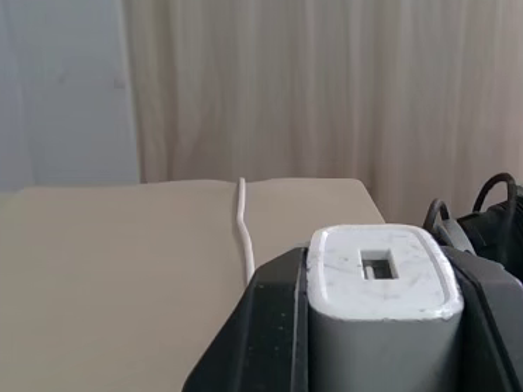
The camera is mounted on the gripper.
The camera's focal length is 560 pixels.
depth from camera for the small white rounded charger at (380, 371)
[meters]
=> 0.072 metres.
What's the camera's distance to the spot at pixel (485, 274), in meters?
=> 0.081 metres.
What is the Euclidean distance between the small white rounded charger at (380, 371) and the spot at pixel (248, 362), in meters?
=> 0.019 metres.
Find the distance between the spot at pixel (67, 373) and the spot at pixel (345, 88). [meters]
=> 1.334 metres.
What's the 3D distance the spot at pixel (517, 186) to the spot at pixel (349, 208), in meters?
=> 0.299 metres.
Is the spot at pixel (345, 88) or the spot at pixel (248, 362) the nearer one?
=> The spot at pixel (248, 362).
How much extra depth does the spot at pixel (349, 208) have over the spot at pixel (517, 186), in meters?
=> 0.294 metres.
